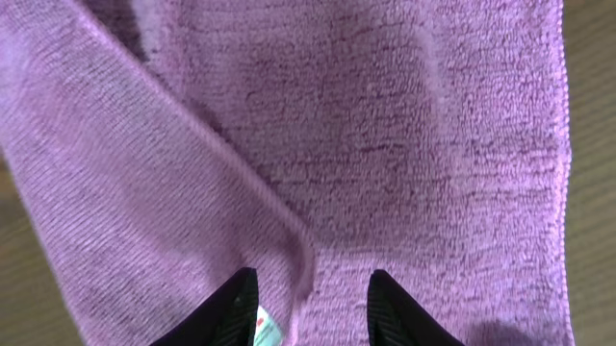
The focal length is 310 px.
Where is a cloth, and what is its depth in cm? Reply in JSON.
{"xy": [404, 144], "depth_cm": 11.9}
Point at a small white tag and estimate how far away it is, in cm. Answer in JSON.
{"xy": [271, 326], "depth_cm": 12.7}
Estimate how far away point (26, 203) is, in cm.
13.1
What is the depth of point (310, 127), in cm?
12.1
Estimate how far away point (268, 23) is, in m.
0.118
